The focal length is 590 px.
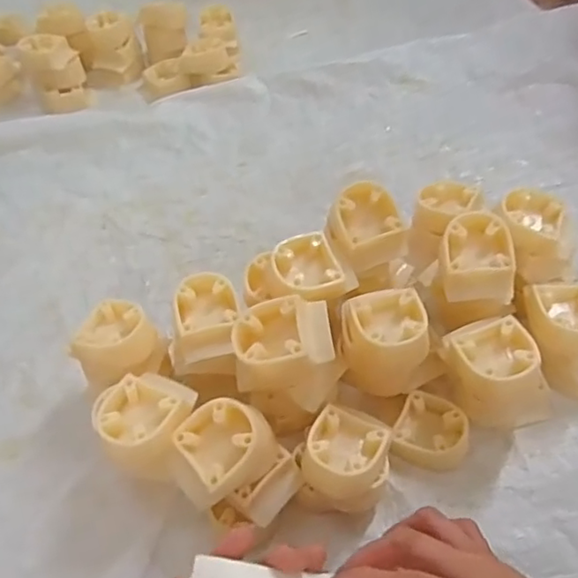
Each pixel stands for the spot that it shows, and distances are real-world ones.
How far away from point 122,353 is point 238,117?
0.370 m

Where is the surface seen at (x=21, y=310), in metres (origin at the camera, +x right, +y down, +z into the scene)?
(-0.241, 0.019, 0.522)

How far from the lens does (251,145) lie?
0.655m

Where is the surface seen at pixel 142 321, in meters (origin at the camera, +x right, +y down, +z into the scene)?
(-0.103, 0.023, 0.411)

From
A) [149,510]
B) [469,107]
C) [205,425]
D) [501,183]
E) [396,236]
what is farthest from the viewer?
[469,107]

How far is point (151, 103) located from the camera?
2.285ft

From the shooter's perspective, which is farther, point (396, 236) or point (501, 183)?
point (501, 183)

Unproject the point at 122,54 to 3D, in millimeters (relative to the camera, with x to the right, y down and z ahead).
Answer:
(-206, -288, 735)

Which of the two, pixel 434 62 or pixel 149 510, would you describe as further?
pixel 434 62

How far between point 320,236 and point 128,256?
0.721 feet

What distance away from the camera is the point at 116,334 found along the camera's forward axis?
15.77 inches

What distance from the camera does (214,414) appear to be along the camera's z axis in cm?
35.3

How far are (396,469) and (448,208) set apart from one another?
0.725ft

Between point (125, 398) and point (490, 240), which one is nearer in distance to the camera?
point (125, 398)

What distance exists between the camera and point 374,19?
2.734 ft

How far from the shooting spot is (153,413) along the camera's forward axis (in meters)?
0.363

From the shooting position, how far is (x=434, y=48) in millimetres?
742

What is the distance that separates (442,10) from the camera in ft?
2.722

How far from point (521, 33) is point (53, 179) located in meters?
0.578

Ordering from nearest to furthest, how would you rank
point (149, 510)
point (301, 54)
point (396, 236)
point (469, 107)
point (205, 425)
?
point (205, 425) < point (149, 510) < point (396, 236) < point (469, 107) < point (301, 54)

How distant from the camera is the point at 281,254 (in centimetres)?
41.6

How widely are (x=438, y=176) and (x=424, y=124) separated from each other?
0.081 meters

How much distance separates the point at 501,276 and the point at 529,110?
0.355 metres
